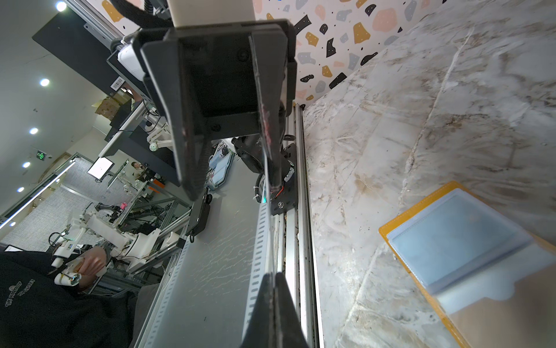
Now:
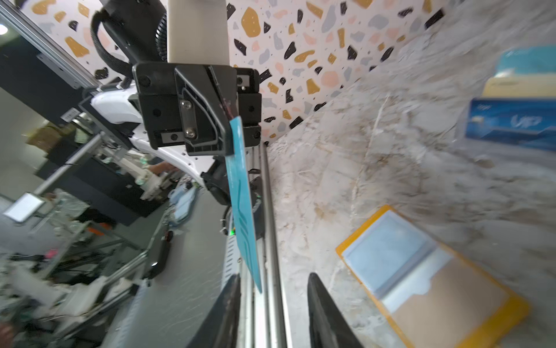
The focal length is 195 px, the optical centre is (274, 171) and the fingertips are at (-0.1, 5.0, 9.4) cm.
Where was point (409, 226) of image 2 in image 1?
[488, 212]
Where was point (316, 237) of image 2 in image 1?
[355, 213]
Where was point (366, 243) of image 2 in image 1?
[420, 226]
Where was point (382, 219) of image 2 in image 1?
[447, 199]
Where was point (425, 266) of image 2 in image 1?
[508, 265]
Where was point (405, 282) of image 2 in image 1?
[474, 282]
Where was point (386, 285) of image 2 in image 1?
[445, 281]
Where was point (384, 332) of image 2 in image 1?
[436, 332]
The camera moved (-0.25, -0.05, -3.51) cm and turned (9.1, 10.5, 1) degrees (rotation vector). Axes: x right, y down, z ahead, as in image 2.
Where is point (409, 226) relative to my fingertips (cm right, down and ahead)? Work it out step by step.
Same point in image 1: (488, 212)
Lens distortion: small
Corrected for the turn = (488, 212) rotated by (-9.1, -10.5, -1) degrees = (429, 233)
Disparity in x = 429 - 409 = 20 px
Pixels from centre = 429 - 274 = 155 px
Depth = (focal length * move right - pixels from centre * move ahead) / disparity = (195 * (-0.25) - 155 * (-3.51)) / 20 = (-48.75 - (-544.05)) / 20 = 495.3 / 20 = 24.8 cm
Right of the camera: about 17.3 cm
Down from the camera: about 6.5 cm
From the fingertips = (right, down, depth) - fingertips = (17.3, 6.5, 24.8) - (-0.1, 5.0, 9.4) = (17.4, 1.5, 15.4) cm
Between the fingers? no
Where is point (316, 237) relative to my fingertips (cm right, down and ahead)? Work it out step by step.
Same point in image 1: (355, 213)
Lens distortion: small
Corrected for the turn = (355, 213) rotated by (-9.1, -10.5, -1) degrees = (319, 242)
Disparity in y = 242 - 237 = 5 px, too small to triangulate
Depth by eye: about 34.1 cm
Right of the camera: about 7.4 cm
Down from the camera: about 10.8 cm
From the fingertips = (right, down, depth) - fingertips = (7.4, 10.8, 34.1) - (-0.1, 5.0, 9.4) = (7.5, 5.8, 24.7) cm
Between the fingers? no
